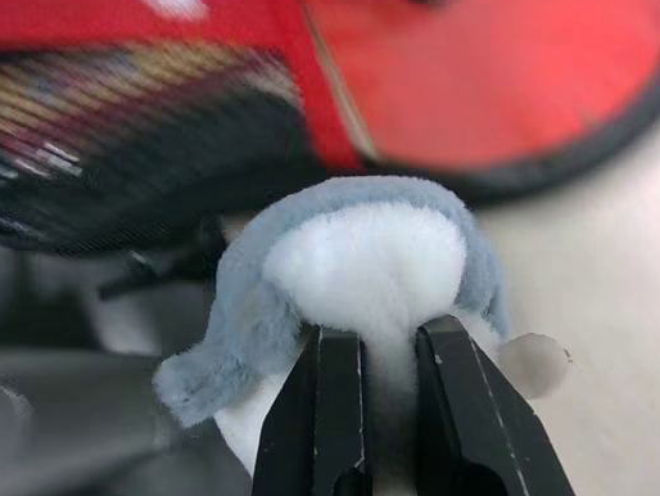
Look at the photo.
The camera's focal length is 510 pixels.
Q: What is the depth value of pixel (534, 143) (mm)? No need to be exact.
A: roughly 184 millimetres
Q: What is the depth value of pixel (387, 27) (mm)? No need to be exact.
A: roughly 188 millimetres
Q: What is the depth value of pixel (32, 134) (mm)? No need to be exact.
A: roughly 166 millimetres
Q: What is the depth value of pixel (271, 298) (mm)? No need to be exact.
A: roughly 88 millimetres
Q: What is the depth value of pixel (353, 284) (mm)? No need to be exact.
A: roughly 84 millimetres
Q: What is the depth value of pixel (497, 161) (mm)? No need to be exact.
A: roughly 181 millimetres
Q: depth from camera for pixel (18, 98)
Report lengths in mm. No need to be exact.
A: roughly 168 millimetres
